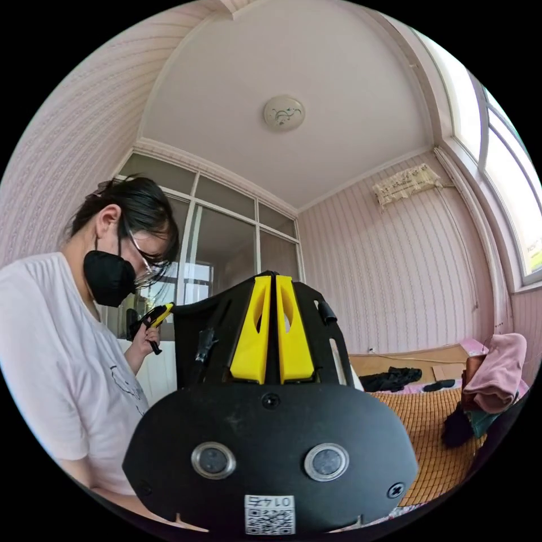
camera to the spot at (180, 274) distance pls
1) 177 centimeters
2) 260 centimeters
1)

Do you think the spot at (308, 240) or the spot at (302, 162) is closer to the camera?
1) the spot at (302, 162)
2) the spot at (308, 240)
1)

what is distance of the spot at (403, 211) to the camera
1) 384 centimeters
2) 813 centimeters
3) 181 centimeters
3)

